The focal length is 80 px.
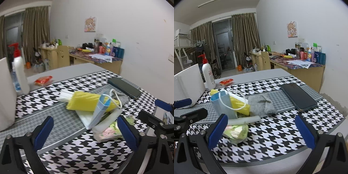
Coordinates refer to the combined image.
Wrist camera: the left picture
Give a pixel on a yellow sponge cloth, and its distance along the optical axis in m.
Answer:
[84, 100], 0.151 m

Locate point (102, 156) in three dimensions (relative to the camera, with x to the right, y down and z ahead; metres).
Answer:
(0.033, 0.137, 0.119)

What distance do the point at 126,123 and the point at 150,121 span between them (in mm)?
45

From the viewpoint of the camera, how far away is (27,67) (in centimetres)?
246.6

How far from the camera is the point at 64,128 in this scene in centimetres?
17.0

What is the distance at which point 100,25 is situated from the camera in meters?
1.06

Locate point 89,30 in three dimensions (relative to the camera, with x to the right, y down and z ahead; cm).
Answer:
(5.6, -104.8, 125.9)

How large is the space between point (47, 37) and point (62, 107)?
3.72 meters

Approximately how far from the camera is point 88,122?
18.0 cm

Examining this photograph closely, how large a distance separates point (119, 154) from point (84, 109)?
0.13 metres

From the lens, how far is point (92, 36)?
1.28 metres

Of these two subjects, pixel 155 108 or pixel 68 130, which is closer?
pixel 68 130

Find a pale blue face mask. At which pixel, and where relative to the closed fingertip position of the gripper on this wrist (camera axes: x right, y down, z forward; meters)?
(100, 111), offset (0.026, -0.006, 0.000)

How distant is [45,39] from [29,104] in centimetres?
365.4

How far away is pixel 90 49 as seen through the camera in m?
1.16

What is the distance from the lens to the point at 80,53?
38.86 inches

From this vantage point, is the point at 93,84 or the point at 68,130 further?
the point at 93,84

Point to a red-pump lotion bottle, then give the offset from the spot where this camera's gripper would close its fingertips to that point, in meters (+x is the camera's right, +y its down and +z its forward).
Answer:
(19,72), offset (-0.221, -0.098, 0.076)

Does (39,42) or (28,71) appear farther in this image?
(39,42)

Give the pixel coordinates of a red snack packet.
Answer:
(43, 80)

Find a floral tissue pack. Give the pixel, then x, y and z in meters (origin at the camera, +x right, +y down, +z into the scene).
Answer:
[108,132], at (0.046, 0.094, 0.148)

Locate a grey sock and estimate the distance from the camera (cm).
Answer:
(122, 98), 23.3 cm

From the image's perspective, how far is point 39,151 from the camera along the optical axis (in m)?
0.11
